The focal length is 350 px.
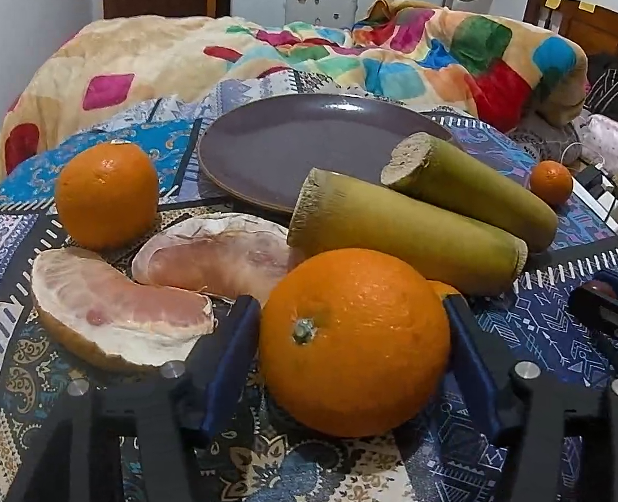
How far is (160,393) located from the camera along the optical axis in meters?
0.071

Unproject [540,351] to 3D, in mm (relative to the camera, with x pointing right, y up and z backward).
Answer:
(104, -50, -129)

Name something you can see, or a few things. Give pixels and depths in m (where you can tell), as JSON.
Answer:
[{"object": "large orange", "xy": [355, 340], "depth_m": 0.089}, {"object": "purple plate", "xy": [304, 146], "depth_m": 0.256}, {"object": "small orange", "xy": [550, 183], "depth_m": 0.208}, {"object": "colourful quilt", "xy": [407, 57]}]

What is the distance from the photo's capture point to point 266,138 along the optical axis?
26.0 centimetres

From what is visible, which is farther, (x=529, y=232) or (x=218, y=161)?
(x=218, y=161)

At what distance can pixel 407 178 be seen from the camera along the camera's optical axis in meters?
0.143

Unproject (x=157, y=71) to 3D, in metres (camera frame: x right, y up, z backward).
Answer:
(-0.264, 0.289, -0.487)

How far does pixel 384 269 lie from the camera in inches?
3.98

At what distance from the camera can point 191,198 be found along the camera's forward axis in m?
0.216

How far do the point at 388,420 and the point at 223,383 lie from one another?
0.155ft

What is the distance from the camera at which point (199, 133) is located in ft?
0.931

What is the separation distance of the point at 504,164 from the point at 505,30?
51.8 centimetres

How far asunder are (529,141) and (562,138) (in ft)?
0.418

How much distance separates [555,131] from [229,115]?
28.69 inches

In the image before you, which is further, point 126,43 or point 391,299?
point 126,43

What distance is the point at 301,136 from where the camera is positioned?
0.267 meters

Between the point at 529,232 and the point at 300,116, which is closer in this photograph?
the point at 529,232

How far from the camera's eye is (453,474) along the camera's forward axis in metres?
0.093
